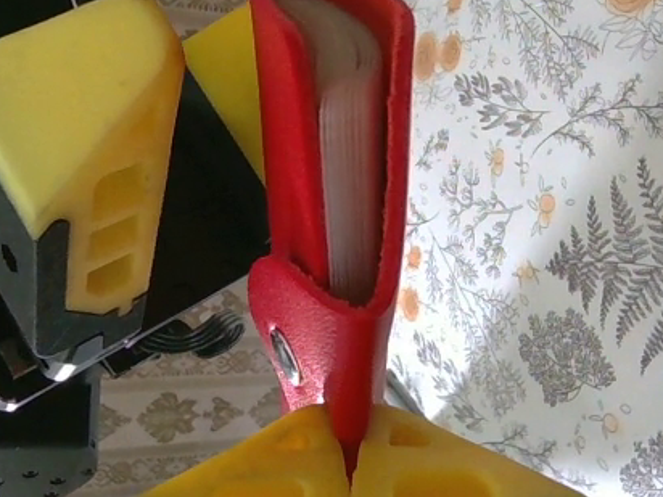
[request] How far does the camera sit from point x=461, y=12, in cm?
[reply] 44.5cm.
[request] How far does point x=588, y=63 lie from the point of view of this shot, in cm?
[reply] 32.7cm.
[request] Between point x=480, y=208 and point x=583, y=409, which is further from where the shot was taken?
[reply] Point x=480, y=208.
[request] Camera-wise, point x=572, y=195 or point x=303, y=258, which is closer?
[reply] Point x=303, y=258.
[request] Estimate the camera's range to point x=536, y=219. [cm]
[reply] 36.9cm.
